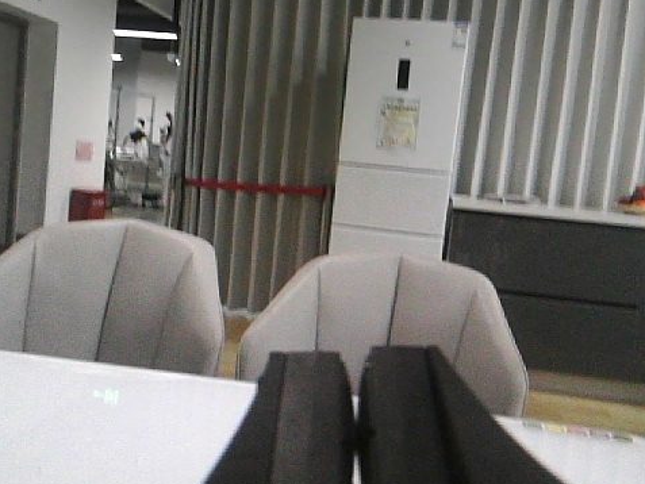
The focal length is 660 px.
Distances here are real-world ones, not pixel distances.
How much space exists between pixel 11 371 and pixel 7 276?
35.3 cm

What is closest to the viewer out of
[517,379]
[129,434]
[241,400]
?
[129,434]

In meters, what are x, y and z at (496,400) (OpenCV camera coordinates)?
(0.275, 0.250, 1.057)

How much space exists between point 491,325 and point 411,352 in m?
1.04

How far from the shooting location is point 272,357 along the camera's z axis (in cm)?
10.7

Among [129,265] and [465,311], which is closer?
[465,311]

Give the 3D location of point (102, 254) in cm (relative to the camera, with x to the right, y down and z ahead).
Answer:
(-42.1, 2.4, 129.2)

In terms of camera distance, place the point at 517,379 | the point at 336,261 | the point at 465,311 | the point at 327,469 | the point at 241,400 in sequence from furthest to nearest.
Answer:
1. the point at 336,261
2. the point at 465,311
3. the point at 517,379
4. the point at 241,400
5. the point at 327,469

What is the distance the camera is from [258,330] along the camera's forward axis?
1154 mm

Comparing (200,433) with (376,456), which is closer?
(376,456)

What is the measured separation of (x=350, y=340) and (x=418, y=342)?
0.12 meters

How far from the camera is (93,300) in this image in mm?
1274

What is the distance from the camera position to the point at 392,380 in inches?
4.05

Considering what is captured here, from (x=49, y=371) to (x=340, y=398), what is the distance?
0.93 metres

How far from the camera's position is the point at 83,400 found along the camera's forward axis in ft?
2.75

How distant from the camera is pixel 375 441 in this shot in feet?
0.29

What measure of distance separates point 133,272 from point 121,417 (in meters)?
0.51

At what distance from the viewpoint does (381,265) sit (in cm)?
124.6

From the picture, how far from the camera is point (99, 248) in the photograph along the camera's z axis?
4.245 ft

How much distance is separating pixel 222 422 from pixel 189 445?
2.92 inches

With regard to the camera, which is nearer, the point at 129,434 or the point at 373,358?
the point at 373,358

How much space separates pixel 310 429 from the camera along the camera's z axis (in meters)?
0.09

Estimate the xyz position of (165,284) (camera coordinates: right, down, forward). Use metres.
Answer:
(-0.289, 0.078, 1.244)
